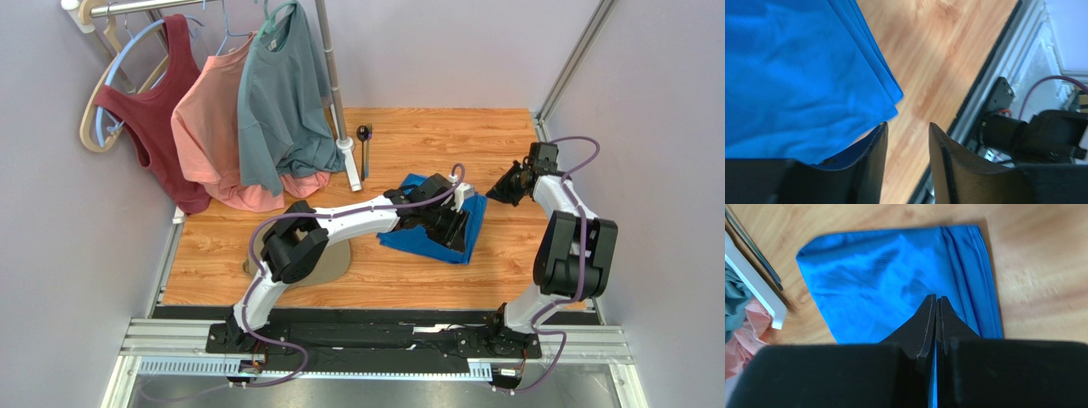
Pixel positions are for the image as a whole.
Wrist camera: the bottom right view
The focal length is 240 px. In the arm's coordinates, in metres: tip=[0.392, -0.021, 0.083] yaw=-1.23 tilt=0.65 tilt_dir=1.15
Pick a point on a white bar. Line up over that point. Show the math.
White bar: at (739, 273)
Going straight down, the gripper lands at: (971, 264)
Error right in the picture ≈ -0.414 m
Error up in the picture ≈ -0.095 m
Picture right, in the arm's axes = (cos(yaw), sin(yaw)) = (cos(-1.23), sin(-1.23)) = (0.334, -0.942)
Picture up, in the arm's axes = (-sin(yaw), cos(yaw)) = (0.942, 0.334)
Move = error right × picture right + error up × picture up = -0.414 × (0.334, -0.942) + (-0.095) × (0.942, 0.334) = (-0.228, 0.358) m
New position = tip + move = (0.392, -0.021) + (-0.228, 0.358) = (0.164, 0.337) m
Distance to move = √((-0.228)² + 0.358²) = 0.424 m
Lined up before the move (within 0.02 m)? 0.424 ≥ 0.02, so no
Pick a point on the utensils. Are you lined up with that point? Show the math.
Utensils: at (744, 239)
Going straight down, the gripper lands at: (971, 264)
Error right in the picture ≈ -0.396 m
Error up in the picture ≈ -0.038 m, ignoring height (the point only appears above the landing spot because of the viewpoint)
Picture right, in the arm's axes = (cos(yaw), sin(yaw)) = (cos(-1.23), sin(-1.23)) = (0.334, -0.942)
Picture up, in the arm's axes = (-sin(yaw), cos(yaw)) = (0.942, 0.334)
Move = error right × picture right + error up × picture up = -0.396 × (0.334, -0.942) + (-0.038) × (0.942, 0.334) = (-0.168, 0.360) m
New position = tip + move = (0.392, -0.021) + (-0.168, 0.360) = (0.224, 0.339) m
Distance to move = √((-0.168)² + 0.360²) = 0.397 m
Lined up (within 0.02 m)? 0.397 ≥ 0.02, so no
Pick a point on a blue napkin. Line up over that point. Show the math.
Blue napkin: at (879, 279)
Going straight down, the gripper lands at: (971, 264)
Error right in the picture ≈ -0.104 m
Error up in the picture ≈ -0.038 m
Picture right, in the arm's axes = (cos(yaw), sin(yaw)) = (cos(-1.23), sin(-1.23)) = (0.334, -0.942)
Picture up, in the arm's axes = (-sin(yaw), cos(yaw)) = (0.942, 0.334)
Move = error right × picture right + error up × picture up = -0.104 × (0.334, -0.942) + (-0.038) × (0.942, 0.334) = (-0.071, 0.085) m
New position = tip + move = (0.392, -0.021) + (-0.071, 0.085) = (0.321, 0.064) m
Distance to move = √((-0.071)² + 0.085²) = 0.111 m
Lined up before the move (within 0.02 m)? 0.111 ≥ 0.02, so no
